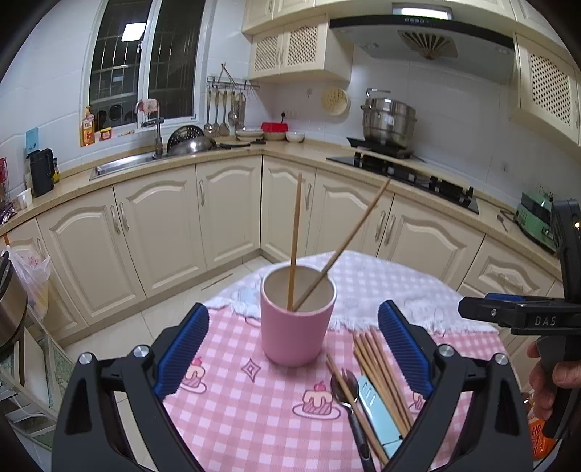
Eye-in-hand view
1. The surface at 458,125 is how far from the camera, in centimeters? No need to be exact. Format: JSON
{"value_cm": 89}
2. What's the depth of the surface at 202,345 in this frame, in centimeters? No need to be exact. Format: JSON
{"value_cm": 26}
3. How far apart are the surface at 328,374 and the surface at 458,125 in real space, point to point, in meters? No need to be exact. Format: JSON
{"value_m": 1.39}
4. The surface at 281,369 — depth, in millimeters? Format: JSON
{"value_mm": 249}
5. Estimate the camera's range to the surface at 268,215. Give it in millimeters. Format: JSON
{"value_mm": 1420}
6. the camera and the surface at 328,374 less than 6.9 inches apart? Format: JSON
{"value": false}
